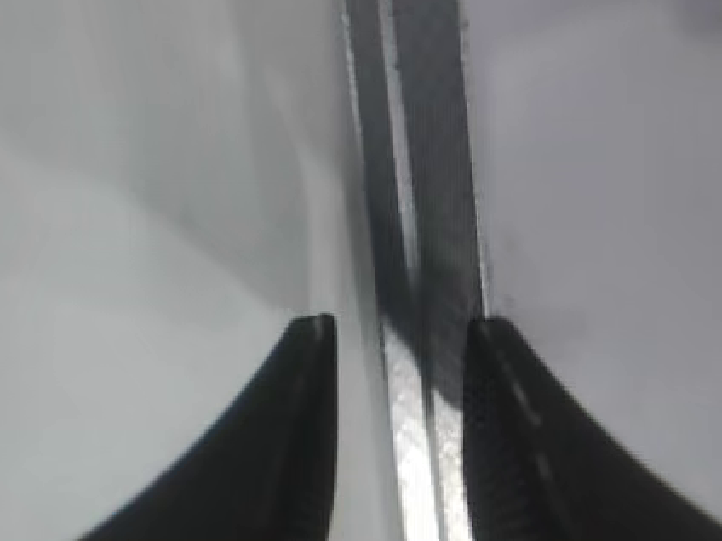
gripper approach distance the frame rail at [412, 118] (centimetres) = 1.9
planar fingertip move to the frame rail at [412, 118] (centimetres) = 0.1 right; 3.7 up
